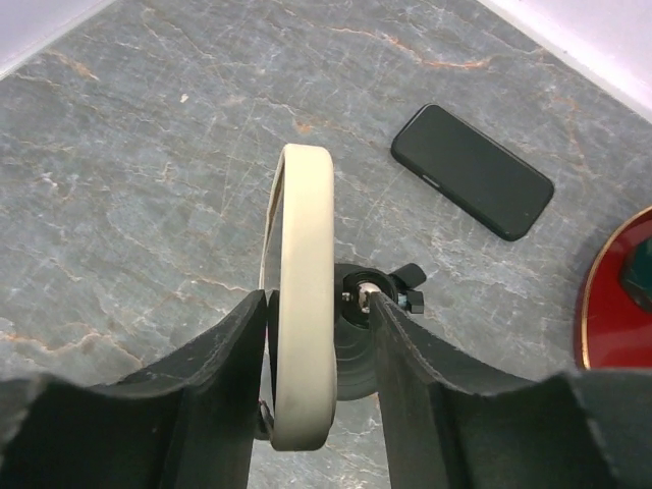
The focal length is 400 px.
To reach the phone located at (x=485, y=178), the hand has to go right.
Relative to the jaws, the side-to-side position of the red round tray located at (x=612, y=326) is 25.5 centimetres to the right.
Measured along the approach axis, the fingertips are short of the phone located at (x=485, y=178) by 20.9 centimetres.
